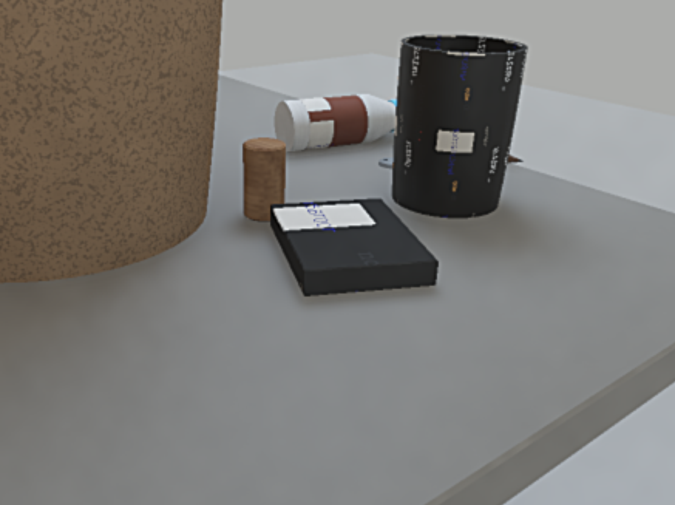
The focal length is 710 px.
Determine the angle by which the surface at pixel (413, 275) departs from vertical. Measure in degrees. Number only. 0
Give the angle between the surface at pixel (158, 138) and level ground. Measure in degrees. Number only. 84
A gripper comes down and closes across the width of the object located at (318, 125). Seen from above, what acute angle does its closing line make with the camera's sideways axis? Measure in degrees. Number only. 61
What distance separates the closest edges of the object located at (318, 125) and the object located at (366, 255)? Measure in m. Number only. 0.15
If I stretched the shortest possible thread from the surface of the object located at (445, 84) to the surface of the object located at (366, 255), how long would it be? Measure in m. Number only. 0.03
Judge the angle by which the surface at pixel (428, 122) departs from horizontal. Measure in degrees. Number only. 89
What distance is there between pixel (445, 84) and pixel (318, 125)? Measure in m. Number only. 0.18
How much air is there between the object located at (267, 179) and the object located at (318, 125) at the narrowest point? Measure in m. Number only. 0.12
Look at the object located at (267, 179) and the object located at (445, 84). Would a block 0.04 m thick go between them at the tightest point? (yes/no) yes
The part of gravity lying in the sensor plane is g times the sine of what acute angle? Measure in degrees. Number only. 65
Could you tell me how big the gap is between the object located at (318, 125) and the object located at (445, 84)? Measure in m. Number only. 0.09
